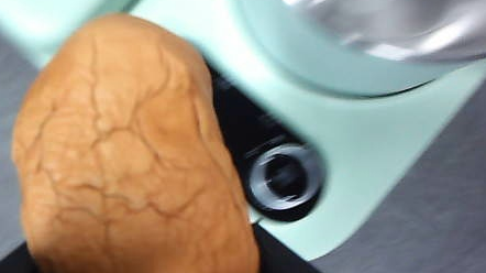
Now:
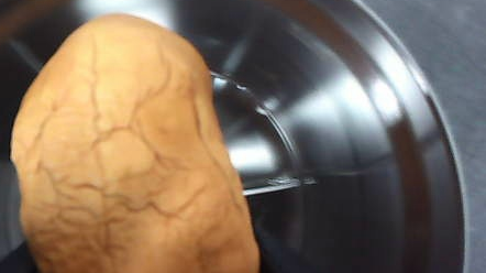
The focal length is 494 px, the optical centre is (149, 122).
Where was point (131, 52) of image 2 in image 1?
moved
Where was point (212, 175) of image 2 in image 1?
moved
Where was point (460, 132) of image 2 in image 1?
out of view
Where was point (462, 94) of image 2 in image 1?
out of view
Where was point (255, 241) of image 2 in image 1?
on the gripper
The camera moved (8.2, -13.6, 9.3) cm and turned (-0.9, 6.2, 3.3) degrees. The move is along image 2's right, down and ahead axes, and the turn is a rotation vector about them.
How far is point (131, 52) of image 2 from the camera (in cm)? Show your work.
Match in image 1: it moved, so can't triangulate
Estimated depth ≈ 10.4 cm
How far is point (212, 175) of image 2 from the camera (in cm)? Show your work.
Match in image 1: it moved, so can't triangulate
Estimated depth ≈ 10.0 cm
